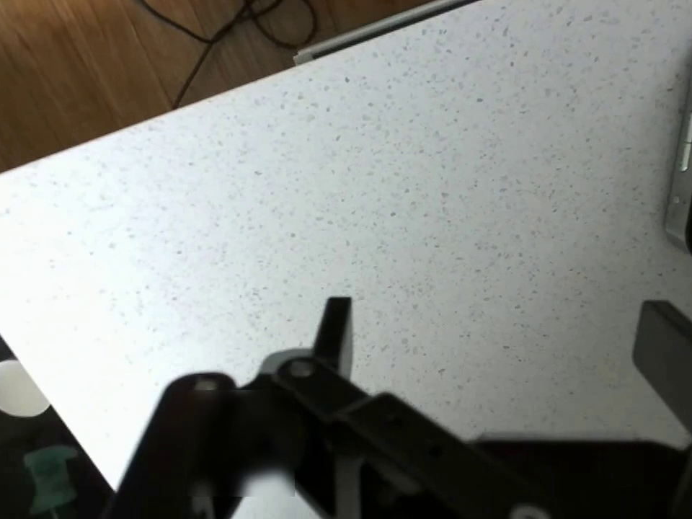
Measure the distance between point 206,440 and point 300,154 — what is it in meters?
0.296

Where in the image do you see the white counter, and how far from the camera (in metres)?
[360, 202], 0.382 metres

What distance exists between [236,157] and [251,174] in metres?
0.015

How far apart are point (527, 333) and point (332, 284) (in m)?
0.165

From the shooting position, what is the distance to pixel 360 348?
16.67 inches

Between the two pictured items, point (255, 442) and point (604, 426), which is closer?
point (255, 442)

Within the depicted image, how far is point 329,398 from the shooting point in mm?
104

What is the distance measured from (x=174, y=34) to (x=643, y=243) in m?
1.116

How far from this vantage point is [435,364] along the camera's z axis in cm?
43.1

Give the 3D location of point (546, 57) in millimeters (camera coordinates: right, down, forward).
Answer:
(136, -137, 348)

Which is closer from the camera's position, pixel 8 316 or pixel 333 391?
pixel 333 391

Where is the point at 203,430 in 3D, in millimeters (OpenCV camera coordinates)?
(-25, 30, 96)

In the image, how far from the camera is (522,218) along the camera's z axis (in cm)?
38.8

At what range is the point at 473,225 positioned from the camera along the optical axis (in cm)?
39.0

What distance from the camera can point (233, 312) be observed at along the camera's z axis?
1.350 ft

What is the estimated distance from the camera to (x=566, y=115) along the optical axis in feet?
1.187

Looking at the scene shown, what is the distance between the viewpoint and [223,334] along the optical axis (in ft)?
1.371

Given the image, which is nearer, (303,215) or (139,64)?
(303,215)
